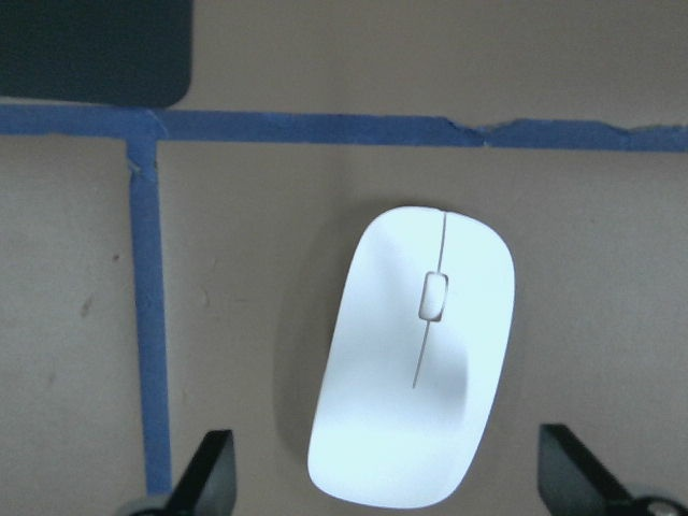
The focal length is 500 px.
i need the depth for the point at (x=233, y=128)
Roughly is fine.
I'd estimate 0.17 metres.
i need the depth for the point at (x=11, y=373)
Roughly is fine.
I'd estimate 0.18 metres.
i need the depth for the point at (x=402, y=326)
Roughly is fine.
I'd estimate 0.16 metres.
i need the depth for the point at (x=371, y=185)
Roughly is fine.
I'd estimate 0.17 metres.
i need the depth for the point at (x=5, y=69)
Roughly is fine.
I'd estimate 0.16 metres.
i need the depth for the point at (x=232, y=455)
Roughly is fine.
I'd estimate 0.14 metres.
